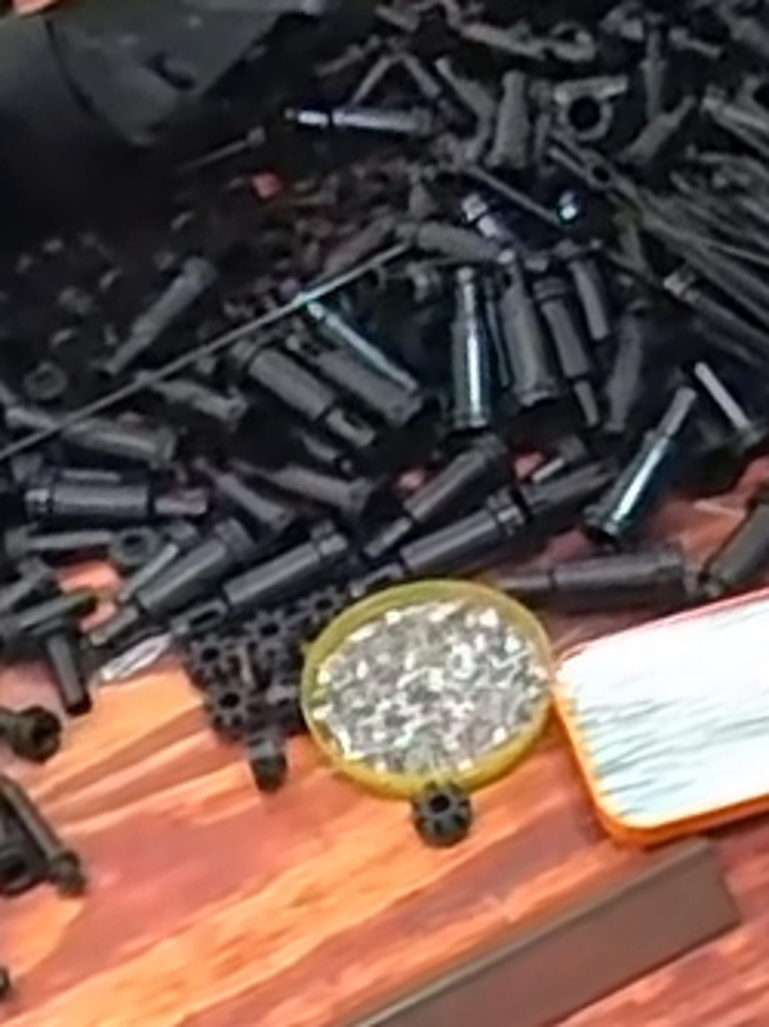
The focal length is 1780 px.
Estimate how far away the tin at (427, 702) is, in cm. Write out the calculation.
Edges: (299, 689), (550, 689)
True size ~ 8.5 cm
Size in the image = 550 - 299 = 251 px
Depth = focal length * true size / size in the image = 1780 * 8.5 / 251 = 60.3 cm
